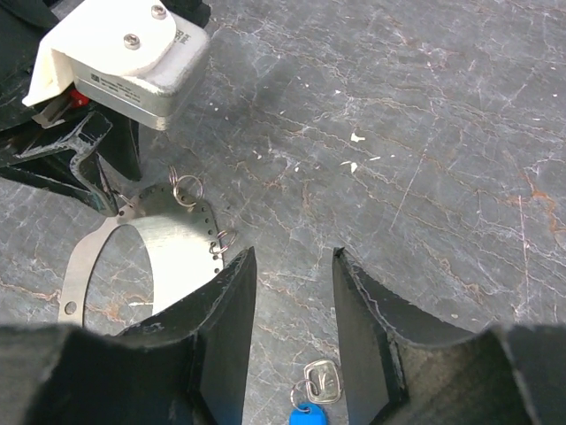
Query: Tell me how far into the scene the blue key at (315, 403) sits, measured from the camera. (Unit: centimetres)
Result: Estimated at 22.7 cm.
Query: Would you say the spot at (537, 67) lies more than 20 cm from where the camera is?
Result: Yep
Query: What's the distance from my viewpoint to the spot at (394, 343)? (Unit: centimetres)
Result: About 6.0 cm from the camera.
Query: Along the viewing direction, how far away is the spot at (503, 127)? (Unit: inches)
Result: I'd say 10.9 in.
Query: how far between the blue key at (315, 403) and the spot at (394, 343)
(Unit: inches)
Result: It comes to 7.6 in.
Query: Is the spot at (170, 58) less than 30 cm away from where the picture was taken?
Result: Yep
